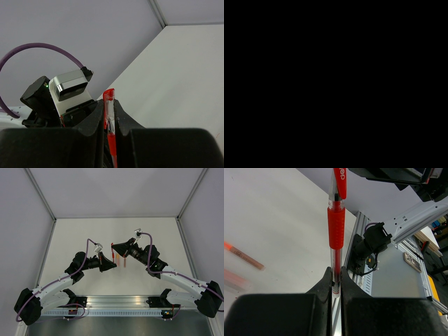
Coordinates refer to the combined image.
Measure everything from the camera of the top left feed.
**Question:** Farther one, pixel (211,83) or pixel (211,41)?
1. pixel (211,83)
2. pixel (211,41)
**Answer:** 2

**Question:** What's the depth of pixel (98,33) in this frame?
1. 697mm
2. 1257mm
3. 2268mm
4. 4091mm
**Answer:** 1

**Question:** Of pixel (136,103) and pixel (192,97), which is a longer way from the camera?
1. pixel (136,103)
2. pixel (192,97)
**Answer:** 1

**Question:** How far off is pixel (54,29) from whoever took this picture?
1. 1261mm
2. 611mm
**Answer:** 2

**Question:** Please give distance of pixel (211,83) from pixel (54,29).
1. 2623mm
2. 1026mm
3. 1641mm
4. 642mm
**Answer:** 4

**Question:** Tell me the distance from the viewpoint to pixel (153,85).
1. 383mm
2. 260mm
3. 564mm
4. 831mm
**Answer:** 3

**Question:** Pixel (136,103) from pixel (211,41), distance?
1. 743mm
2. 373mm
3. 94mm
4. 187mm
**Answer:** 2

**Question:** Estimate how far pixel (153,85) lies from pixel (98,33) in the physical scene.
1. 378mm
2. 734mm
3. 1425mm
4. 194mm
**Answer:** 1

